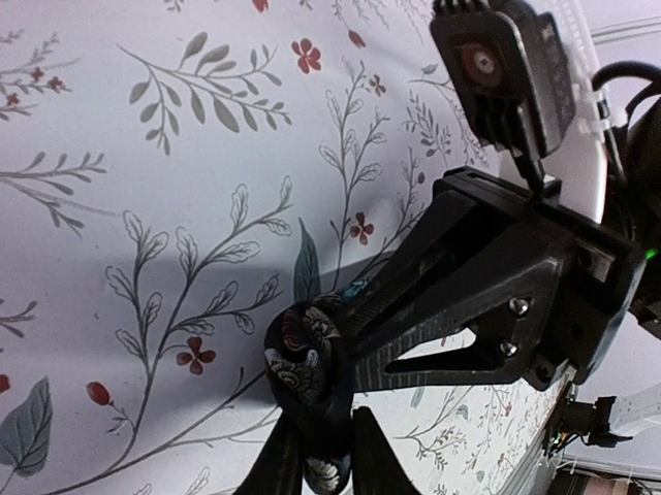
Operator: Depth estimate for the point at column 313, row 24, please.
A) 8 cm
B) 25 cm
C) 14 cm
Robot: C
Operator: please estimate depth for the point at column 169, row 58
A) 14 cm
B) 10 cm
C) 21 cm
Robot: B
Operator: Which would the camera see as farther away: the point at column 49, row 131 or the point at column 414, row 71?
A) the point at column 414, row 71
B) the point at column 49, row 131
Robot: A
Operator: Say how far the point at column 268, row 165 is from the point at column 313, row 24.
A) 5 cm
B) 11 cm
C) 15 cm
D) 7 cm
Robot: D
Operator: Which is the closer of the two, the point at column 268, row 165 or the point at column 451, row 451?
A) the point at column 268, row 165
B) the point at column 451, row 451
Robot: A
